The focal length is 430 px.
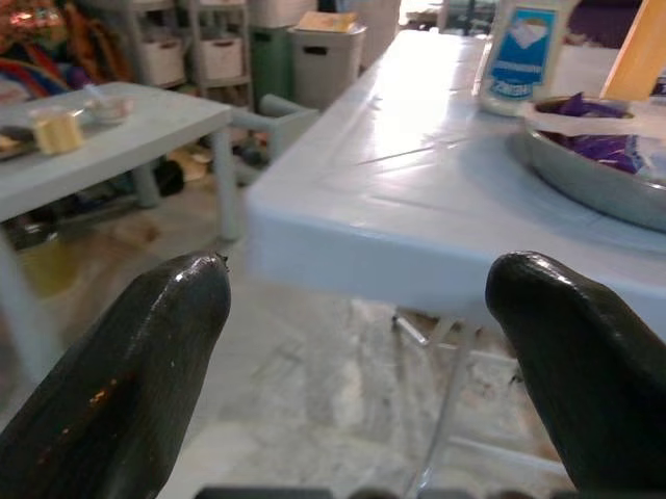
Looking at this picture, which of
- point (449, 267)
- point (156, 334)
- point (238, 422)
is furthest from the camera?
point (238, 422)

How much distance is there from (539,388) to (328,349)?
1017 mm

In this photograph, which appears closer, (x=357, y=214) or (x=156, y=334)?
(x=156, y=334)

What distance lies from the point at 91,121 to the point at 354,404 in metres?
0.96

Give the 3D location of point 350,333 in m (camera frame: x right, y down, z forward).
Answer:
(0.038, 0.224, 1.119)

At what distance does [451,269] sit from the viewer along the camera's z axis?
186 millimetres

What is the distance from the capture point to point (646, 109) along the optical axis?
28.3 cm

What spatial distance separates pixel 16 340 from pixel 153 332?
1.07m

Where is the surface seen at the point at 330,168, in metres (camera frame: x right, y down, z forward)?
(-0.003, -0.048, 0.255)

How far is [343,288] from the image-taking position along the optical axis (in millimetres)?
200

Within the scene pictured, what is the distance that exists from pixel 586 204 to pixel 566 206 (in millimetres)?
11

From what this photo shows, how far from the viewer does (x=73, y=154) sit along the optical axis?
0.91 meters

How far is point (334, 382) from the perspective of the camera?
99.5 cm

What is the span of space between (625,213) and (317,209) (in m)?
0.16

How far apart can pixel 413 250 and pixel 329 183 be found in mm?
73

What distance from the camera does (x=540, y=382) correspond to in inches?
3.18

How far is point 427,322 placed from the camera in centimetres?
116.1

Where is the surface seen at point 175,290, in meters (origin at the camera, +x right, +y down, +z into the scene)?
(-0.028, 0.007, 0.074)

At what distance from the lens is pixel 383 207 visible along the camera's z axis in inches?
8.70

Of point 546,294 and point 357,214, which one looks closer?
point 546,294

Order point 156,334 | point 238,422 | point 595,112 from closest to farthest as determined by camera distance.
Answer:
point 156,334
point 595,112
point 238,422

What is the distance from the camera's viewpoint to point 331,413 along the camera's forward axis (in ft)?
3.06

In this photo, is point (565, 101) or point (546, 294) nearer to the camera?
point (546, 294)
